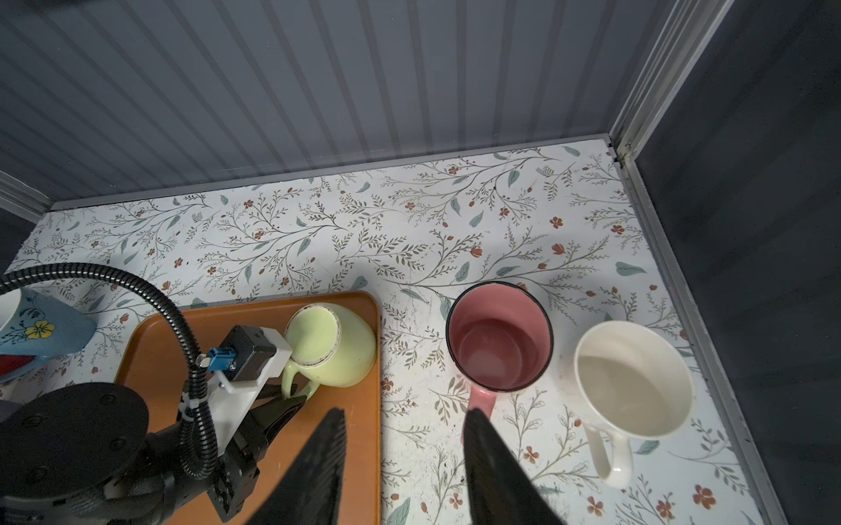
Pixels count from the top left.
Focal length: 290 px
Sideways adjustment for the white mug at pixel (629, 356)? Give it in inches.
8 in right
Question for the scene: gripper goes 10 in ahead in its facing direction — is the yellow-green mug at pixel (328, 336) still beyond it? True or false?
false
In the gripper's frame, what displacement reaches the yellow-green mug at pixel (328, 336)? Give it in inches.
3 in left; 4 in down; 6 in forward
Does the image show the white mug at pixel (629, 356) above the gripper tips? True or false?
true
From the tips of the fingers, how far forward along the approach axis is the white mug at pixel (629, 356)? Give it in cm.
~15 cm
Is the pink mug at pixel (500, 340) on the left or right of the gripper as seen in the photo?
right
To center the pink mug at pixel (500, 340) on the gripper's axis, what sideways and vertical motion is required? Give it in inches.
4 in right; 6 in down
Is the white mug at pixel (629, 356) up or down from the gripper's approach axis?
down
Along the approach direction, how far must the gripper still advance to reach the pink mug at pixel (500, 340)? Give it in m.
~0.21 m
